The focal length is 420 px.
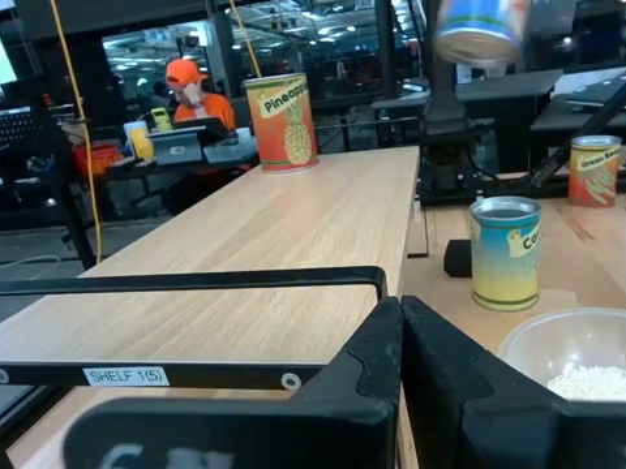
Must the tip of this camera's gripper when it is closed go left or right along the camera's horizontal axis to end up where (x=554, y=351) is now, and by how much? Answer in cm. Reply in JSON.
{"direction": "right", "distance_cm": 15.9}

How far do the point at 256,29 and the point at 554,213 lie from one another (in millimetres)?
3284

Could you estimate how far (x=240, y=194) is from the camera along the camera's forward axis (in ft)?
1.32

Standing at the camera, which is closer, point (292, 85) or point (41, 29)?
point (292, 85)

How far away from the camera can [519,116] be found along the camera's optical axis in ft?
3.35

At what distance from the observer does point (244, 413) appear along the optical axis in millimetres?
36

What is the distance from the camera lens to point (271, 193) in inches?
15.37

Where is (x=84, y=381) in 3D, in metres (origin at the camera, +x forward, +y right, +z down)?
(0.174, -0.089, 0.058)

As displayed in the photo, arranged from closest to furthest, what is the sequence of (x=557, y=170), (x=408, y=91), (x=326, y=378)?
(x=326, y=378) → (x=557, y=170) → (x=408, y=91)

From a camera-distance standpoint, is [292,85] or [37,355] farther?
[292,85]

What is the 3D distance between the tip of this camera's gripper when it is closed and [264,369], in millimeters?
66

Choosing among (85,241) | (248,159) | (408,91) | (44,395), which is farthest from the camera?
(85,241)

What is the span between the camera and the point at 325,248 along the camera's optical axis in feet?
0.82

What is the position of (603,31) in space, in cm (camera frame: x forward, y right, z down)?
(319.9, 236.4, -166.0)

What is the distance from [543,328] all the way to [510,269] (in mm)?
103

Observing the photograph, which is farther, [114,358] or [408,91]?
[408,91]

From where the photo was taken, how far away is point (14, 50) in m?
3.38

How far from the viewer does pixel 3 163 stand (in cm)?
212.1

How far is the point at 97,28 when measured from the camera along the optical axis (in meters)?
3.31

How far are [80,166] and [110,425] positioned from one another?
2366mm

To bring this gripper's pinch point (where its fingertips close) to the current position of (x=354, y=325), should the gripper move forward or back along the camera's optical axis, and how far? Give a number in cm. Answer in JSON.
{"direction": "forward", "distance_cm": 5.6}

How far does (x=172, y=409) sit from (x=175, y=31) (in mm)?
3855

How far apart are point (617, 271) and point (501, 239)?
0.564ft

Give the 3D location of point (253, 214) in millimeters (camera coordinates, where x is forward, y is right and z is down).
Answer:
(336, -45, -16)

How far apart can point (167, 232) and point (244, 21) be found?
3.50 m

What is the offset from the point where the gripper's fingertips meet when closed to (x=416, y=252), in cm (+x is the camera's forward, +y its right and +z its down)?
(46.8, 12.3, 0.4)

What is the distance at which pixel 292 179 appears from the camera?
0.44 metres
